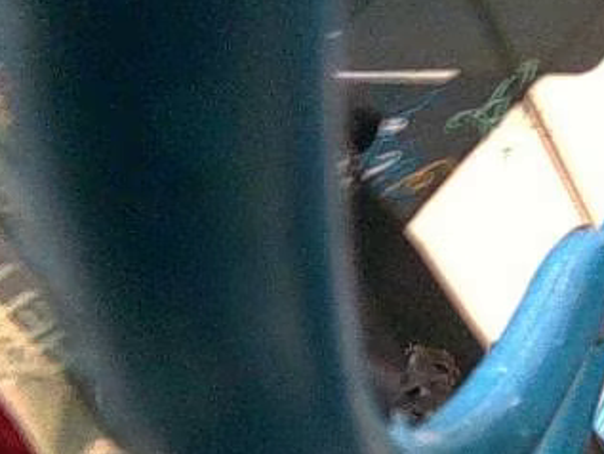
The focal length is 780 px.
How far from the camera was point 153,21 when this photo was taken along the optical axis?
53 millimetres

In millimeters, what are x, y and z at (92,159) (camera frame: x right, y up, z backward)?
(-14, 4, -55)

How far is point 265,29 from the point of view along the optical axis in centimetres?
5.4

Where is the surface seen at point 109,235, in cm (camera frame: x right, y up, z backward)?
(-1.3, -0.1, -5.6)

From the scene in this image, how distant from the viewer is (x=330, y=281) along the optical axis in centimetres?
5.8

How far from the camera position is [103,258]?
2.22 inches

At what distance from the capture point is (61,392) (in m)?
0.387

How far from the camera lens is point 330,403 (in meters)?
0.057

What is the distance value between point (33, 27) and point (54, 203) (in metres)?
0.012

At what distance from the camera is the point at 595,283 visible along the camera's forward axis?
0.211 ft

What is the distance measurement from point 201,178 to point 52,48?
13mm

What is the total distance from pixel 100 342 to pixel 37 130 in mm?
16

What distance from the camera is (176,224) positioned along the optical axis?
5.5 centimetres

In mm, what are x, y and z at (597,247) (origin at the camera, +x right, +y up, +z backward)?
(26, -2, -67)

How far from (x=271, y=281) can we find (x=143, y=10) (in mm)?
20

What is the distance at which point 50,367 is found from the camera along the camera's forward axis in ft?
1.285
